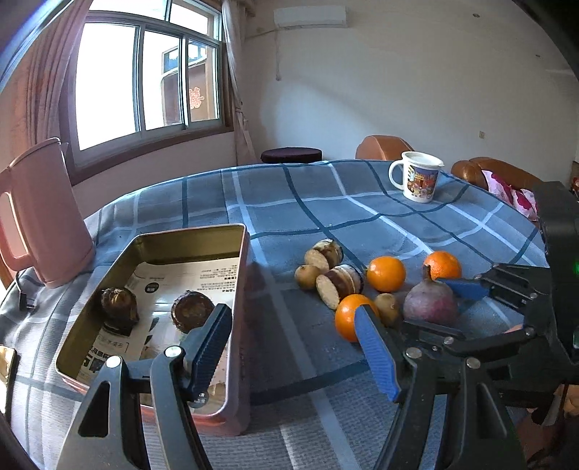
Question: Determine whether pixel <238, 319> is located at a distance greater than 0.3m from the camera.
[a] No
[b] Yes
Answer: [a]

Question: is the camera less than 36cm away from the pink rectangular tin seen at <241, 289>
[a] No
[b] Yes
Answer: [b]

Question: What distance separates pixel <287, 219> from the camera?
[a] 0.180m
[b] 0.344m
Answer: [b]

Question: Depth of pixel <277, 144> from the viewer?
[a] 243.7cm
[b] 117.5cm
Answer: [a]

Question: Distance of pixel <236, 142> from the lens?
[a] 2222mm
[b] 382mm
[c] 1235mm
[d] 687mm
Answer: [a]

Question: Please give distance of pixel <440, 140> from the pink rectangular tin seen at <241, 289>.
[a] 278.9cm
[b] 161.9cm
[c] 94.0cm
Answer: [a]

